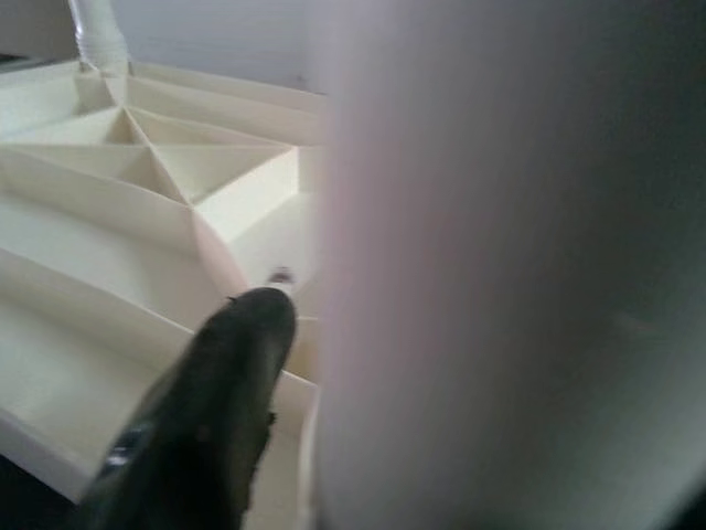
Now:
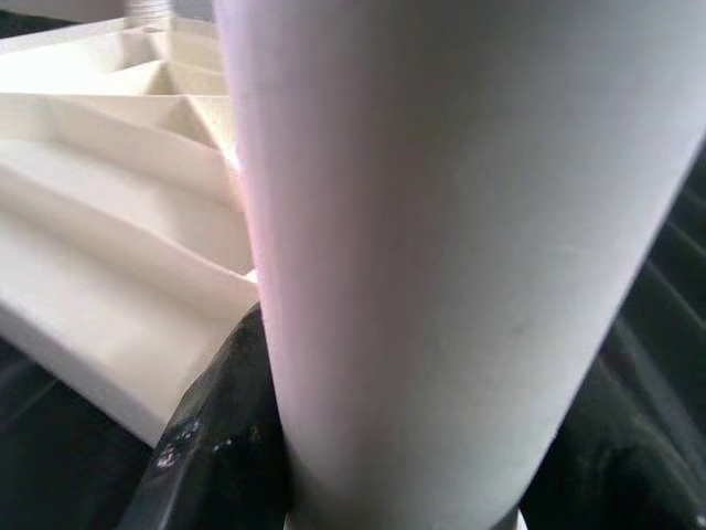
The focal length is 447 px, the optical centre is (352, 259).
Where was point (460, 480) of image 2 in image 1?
out of view
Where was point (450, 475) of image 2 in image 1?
out of view
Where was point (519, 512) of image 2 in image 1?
out of view
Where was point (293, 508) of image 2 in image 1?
out of view
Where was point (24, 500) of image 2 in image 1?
out of view
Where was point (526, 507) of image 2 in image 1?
out of view
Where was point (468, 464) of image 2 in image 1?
out of view
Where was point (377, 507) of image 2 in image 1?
out of view
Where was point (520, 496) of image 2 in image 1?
out of view
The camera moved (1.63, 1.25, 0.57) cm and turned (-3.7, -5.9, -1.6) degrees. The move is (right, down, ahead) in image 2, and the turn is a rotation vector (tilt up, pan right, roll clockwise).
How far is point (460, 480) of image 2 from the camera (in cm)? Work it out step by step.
Match in image 1: out of view, so can't triangulate
Depth ≈ 5.4 cm
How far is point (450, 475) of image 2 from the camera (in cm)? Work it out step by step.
Match in image 1: out of view, so can't triangulate
Depth ≈ 5.3 cm
